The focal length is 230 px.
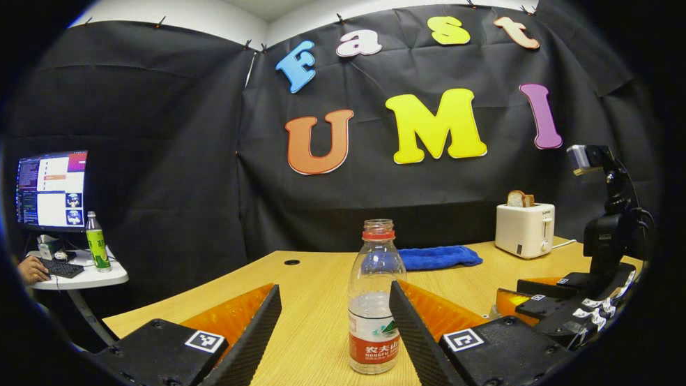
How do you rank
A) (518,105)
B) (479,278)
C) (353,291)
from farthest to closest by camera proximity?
1. (518,105)
2. (479,278)
3. (353,291)

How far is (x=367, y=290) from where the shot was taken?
0.17 meters

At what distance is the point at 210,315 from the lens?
0.08 m

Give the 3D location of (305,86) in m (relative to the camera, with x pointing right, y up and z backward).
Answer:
(-0.160, 0.528, -0.859)

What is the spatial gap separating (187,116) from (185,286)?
738mm

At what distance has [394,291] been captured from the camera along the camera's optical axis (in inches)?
5.11

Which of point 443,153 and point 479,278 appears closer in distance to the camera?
point 479,278

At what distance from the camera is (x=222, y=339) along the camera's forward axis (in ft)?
0.20

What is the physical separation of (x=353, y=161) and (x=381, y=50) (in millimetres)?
577

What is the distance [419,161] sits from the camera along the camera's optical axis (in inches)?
26.93

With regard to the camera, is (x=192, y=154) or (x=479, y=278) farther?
(x=192, y=154)

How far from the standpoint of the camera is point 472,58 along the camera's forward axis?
626 mm

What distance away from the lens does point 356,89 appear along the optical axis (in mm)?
766

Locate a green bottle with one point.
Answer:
(97, 241)

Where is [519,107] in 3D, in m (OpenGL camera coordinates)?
(0.658, 0.360, -0.574)

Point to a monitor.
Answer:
[51,190]

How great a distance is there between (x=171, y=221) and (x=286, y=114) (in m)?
0.66

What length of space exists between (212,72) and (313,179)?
773 mm

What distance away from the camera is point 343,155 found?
0.76m
